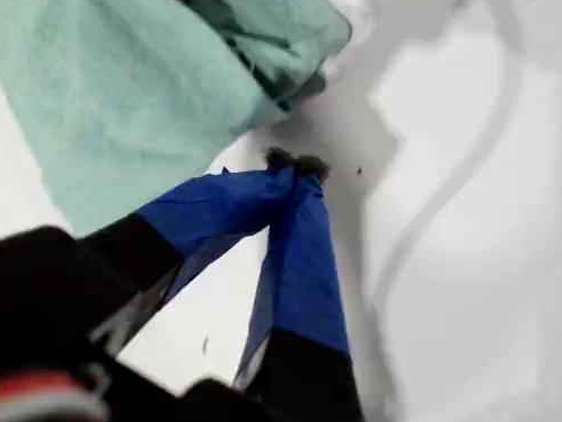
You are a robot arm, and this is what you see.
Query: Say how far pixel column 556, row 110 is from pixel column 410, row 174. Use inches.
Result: 2.8 in or so.
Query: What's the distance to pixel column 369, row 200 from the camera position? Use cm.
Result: The camera is 28.3 cm from pixel column 369, row 200.
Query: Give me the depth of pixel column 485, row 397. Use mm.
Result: Its depth is about 288 mm.
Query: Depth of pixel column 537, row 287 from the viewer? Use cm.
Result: It's 26.7 cm away.
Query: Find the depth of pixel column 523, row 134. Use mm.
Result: Looks like 252 mm.
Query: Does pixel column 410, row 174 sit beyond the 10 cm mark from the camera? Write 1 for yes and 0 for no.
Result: 1
